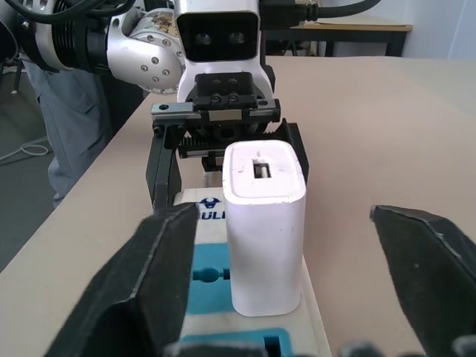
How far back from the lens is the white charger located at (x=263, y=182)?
0.103 m.
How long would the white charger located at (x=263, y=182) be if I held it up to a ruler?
0.063 m.
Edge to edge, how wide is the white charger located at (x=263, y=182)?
0.024 m.
